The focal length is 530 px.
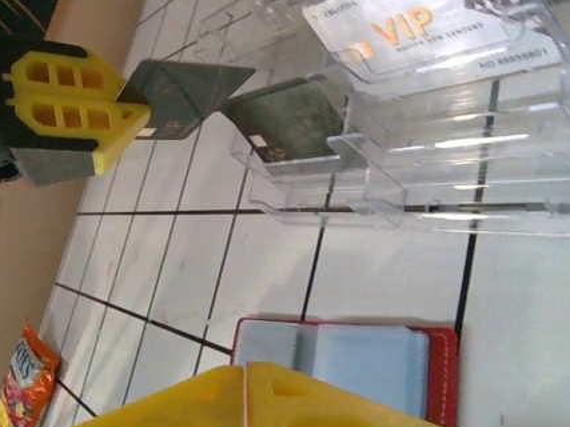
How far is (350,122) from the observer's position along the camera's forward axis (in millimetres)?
259

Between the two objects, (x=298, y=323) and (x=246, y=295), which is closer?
(x=298, y=323)

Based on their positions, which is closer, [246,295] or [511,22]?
[511,22]

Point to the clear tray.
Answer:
(553,184)

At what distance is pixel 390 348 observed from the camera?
25.0cm

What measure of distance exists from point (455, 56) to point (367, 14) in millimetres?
39

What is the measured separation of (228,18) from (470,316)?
0.395 metres

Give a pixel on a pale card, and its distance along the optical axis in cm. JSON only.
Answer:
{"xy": [426, 11], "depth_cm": 20.1}

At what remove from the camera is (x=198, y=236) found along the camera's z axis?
0.437 m

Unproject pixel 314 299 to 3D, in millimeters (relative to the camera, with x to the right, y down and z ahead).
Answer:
(17, 50, 312)

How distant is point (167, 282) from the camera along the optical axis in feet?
1.492

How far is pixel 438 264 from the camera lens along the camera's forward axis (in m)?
0.257

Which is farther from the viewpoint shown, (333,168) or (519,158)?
(333,168)

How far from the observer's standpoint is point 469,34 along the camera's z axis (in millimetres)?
198

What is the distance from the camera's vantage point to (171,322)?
0.430 meters

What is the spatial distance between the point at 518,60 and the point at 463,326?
0.368 ft

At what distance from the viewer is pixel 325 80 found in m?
0.253

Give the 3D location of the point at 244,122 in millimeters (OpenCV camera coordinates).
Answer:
(-24, -55, 313)

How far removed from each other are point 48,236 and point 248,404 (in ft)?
2.527

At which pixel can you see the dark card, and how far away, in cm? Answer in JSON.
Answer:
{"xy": [192, 96], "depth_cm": 24.2}
